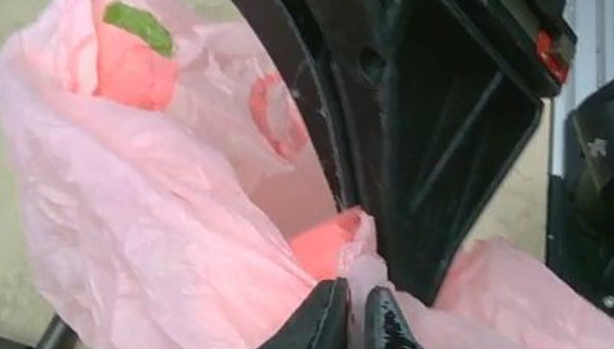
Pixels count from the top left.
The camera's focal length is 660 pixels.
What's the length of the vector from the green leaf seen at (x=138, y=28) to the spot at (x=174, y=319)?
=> 142 mm.
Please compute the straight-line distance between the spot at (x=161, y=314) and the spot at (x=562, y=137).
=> 489 mm.
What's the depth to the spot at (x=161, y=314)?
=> 176 mm.
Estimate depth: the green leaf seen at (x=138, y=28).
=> 275 mm.
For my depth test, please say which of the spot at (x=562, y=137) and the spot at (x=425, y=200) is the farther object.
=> The spot at (x=562, y=137).
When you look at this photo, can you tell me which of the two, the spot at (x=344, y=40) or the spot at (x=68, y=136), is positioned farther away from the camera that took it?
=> The spot at (x=68, y=136).
